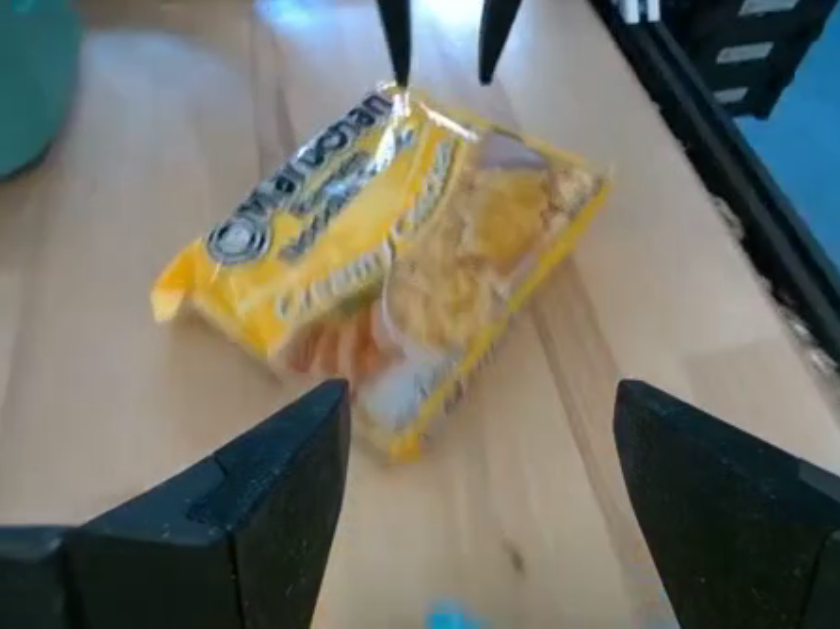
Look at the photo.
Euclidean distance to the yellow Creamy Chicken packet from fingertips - 10.3 centimeters.
